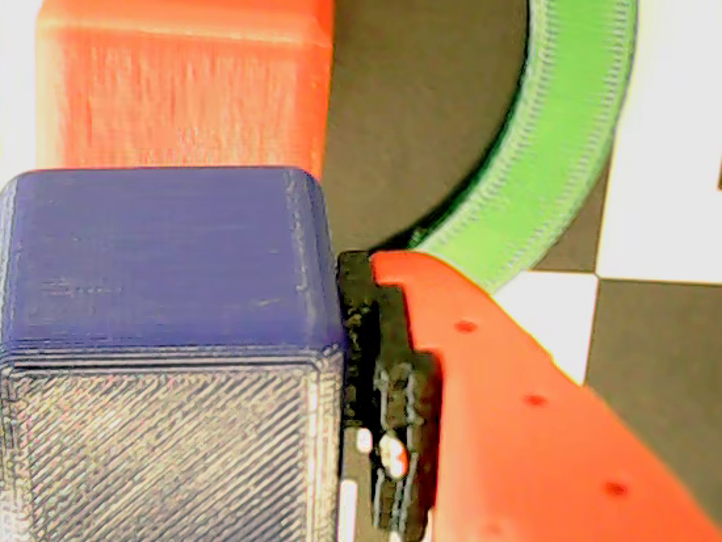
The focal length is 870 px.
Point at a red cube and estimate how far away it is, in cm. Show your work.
Position in the image: (185, 64)
Opposite edges: (36, 58), (330, 69)
Apparent size = √((330 − 36)² + (69 − 58)²) = 294 px
Actual size ≈ 3.0 cm
Depth = focal length × actual size / apparent size = 870 × 3.0 / 294 = 8.9 cm
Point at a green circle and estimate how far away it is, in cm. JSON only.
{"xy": [565, 130], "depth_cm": 9.8}
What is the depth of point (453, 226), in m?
0.103
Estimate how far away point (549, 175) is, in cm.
10.0
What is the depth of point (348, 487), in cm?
12.0
